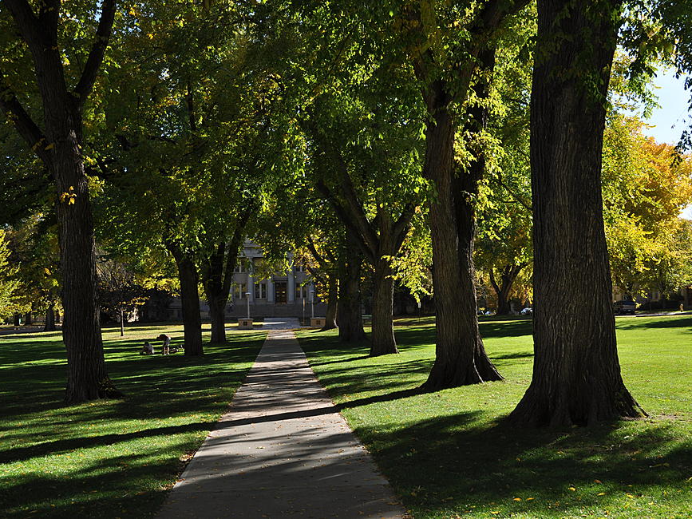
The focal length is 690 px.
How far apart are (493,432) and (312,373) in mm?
10616

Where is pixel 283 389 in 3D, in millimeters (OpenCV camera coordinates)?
(-1383, 2886, 15303)

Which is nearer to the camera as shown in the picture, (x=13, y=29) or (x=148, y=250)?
(x=13, y=29)

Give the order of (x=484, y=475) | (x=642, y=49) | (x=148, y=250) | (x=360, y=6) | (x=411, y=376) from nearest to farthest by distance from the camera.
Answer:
(x=484, y=475) < (x=642, y=49) < (x=360, y=6) < (x=411, y=376) < (x=148, y=250)

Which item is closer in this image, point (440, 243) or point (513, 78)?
point (440, 243)

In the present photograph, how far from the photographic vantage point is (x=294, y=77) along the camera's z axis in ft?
50.8

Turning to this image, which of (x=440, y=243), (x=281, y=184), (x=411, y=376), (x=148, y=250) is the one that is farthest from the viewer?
(x=148, y=250)

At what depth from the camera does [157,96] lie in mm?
18099

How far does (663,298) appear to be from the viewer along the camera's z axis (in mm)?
65608

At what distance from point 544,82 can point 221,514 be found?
6569 mm

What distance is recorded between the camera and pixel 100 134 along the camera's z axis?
18191 mm

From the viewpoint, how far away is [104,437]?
9.76 meters

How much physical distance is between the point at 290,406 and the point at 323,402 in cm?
77

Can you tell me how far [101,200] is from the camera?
21872 millimetres

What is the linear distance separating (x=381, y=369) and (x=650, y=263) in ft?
88.9

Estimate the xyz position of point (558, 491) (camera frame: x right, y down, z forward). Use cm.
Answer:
(186, 203, 597)

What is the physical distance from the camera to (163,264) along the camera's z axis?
113ft

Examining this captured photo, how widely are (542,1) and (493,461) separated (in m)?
5.87

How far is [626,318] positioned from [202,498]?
152ft

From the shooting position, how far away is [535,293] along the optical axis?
8907mm

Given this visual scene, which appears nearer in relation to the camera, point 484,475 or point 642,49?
point 484,475

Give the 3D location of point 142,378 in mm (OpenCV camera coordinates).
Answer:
(-5673, 3328, 19254)

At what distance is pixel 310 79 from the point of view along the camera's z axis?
15307 millimetres
